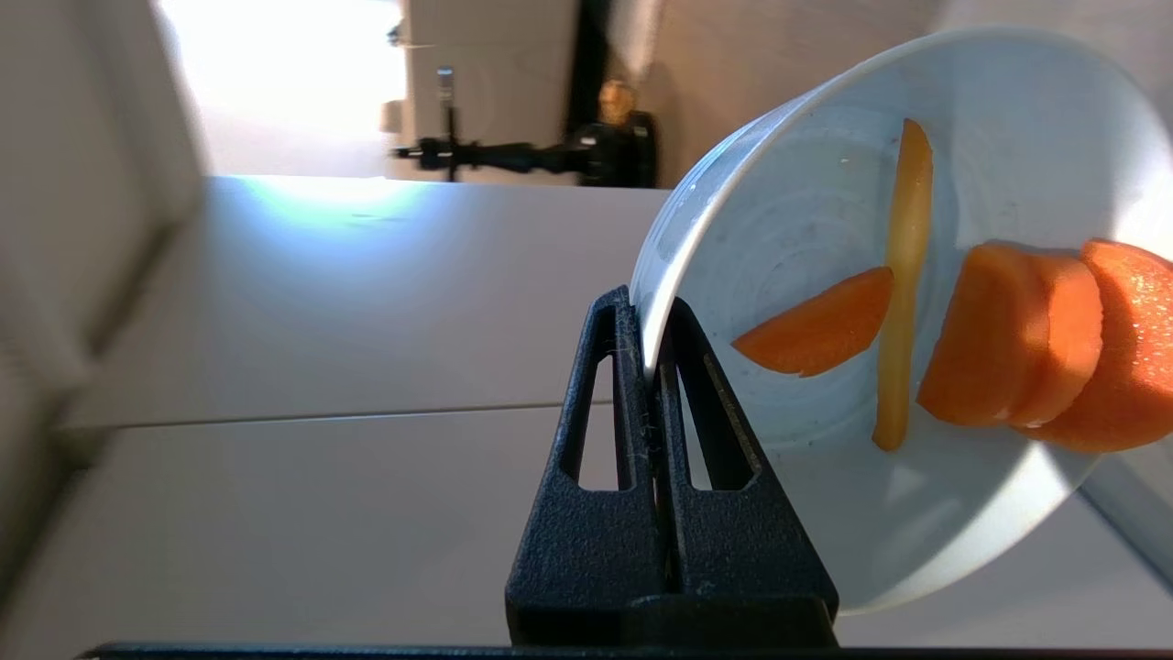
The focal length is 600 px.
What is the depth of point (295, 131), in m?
1.996
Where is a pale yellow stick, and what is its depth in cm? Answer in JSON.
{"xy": [914, 166], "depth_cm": 16.3}
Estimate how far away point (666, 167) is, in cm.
149.7
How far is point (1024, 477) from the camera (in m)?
0.175
